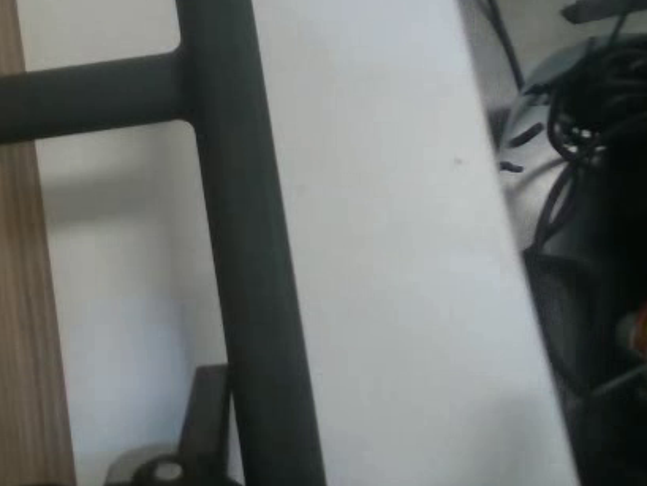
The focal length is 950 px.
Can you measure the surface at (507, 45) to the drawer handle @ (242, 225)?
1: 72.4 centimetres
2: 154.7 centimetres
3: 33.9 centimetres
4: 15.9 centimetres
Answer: 1
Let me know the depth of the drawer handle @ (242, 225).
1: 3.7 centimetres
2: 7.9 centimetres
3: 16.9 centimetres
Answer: 3
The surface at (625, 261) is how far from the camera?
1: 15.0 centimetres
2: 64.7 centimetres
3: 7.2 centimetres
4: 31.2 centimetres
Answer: 2
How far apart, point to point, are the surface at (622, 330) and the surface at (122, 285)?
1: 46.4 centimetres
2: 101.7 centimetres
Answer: 1
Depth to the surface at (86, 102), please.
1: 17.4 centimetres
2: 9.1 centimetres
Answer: 1
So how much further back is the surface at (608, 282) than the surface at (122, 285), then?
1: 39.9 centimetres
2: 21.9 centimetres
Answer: 1
